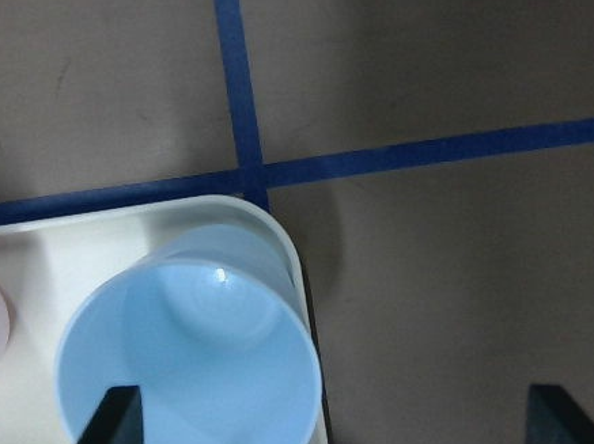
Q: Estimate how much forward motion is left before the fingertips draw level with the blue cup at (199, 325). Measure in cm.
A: Along the tool axis, the blue cup at (199, 325) sits beyond the tool tip by 9.7 cm.
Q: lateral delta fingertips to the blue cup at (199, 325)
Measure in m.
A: Measured left/right from the fingertips, the blue cup at (199, 325) sits 0.051 m left.
